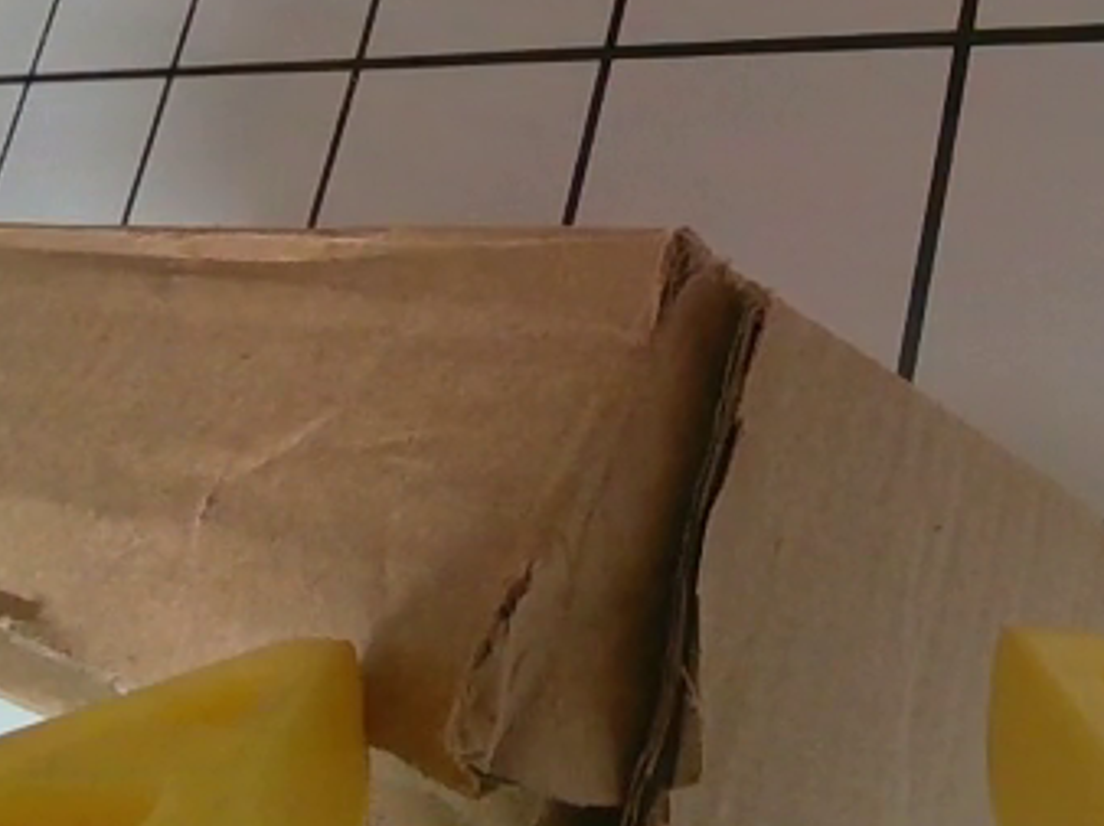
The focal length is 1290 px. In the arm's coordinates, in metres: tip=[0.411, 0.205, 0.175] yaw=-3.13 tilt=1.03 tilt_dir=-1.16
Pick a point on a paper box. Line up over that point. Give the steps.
Paper box: pixel (674, 582)
Spot straight below the gripper: (950, 740)
Gap right in the image: about -0.004 m
Gap up in the image: about 0.010 m
Image right, in the arm's axes = (cos(yaw), sin(yaw)) = (cos(-3.13), sin(-3.13)) = (-1.000, -0.012)
Image up, in the arm's axes = (-sin(yaw), cos(yaw)) = (0.012, -1.000)
Move = gap right * image right + gap up * image up = -0.004 * (-1.000, -0.012) + 0.010 * (0.012, -1.000) = (0.004, -0.010) m
Target = tip + move = (0.411, 0.205) + (0.004, -0.010) = (0.415, 0.195) m
Distance to move = sqrt(0.004^2 + (-0.010)^2) = 0.011 m
Lined up before moving (within 0.02 m)? 0.011 < 0.02, so yes
